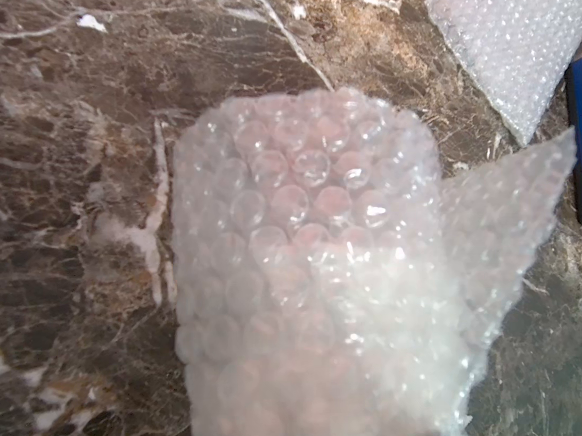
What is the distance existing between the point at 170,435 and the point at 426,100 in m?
0.226

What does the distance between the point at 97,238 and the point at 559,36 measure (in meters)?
0.383

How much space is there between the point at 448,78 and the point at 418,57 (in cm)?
2.8

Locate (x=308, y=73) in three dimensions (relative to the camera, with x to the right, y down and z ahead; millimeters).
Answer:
(10, -71, 197)

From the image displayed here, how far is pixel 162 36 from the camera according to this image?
0.165 metres

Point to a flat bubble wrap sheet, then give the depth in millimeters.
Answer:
(517, 22), 287 millimeters

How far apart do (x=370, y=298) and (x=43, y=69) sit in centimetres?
14.2

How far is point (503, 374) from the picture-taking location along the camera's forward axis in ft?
0.718

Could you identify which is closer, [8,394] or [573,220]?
[8,394]

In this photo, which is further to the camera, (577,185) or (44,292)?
(577,185)

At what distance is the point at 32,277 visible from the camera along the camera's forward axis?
0.127m

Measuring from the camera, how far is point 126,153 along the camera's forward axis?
0.488ft

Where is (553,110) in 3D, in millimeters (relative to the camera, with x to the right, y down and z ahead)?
(239, -91, 314)

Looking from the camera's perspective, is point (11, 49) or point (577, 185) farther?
point (577, 185)

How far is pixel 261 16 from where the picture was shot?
0.626 feet

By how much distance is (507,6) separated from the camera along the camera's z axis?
0.285 meters

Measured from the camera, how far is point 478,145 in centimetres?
25.3

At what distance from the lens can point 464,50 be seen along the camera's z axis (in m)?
0.257
